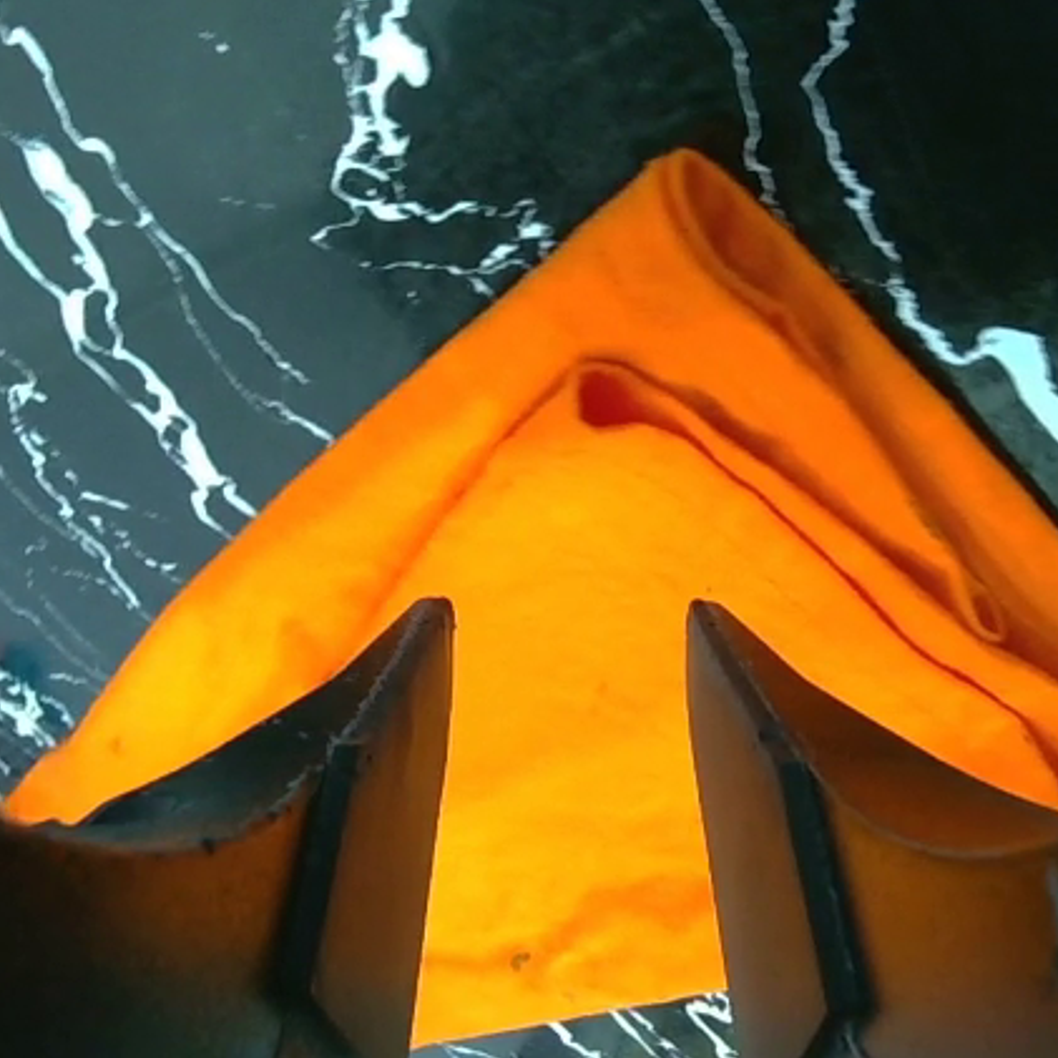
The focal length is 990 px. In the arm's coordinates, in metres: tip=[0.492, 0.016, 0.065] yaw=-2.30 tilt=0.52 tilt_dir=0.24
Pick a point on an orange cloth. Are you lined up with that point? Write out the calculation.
Orange cloth: at (677, 423)
Spot straight below the gripper: (671, 472)
Error right in the picture ≈ 0.002 m
Error up in the picture ≈ 0.013 m
Picture right, in the arm's axes = (cos(yaw), sin(yaw)) = (cos(-2.30), sin(-2.30)) = (-0.666, -0.746)
Picture up, in the arm's axes = (-sin(yaw), cos(yaw)) = (0.746, -0.666)
Move = error right · picture right + error up · picture up = 0.002 · (-0.666, -0.746) + 0.013 · (0.746, -0.666) = (0.008, -0.010) m
Target = tip + move = (0.492, 0.016) + (0.008, -0.010) = (0.500, 0.006) m
Distance to move = √(0.008² + (-0.010)²) = 0.013 m
Lined up (within 0.02 m)? 0.013 < 0.02, so yes
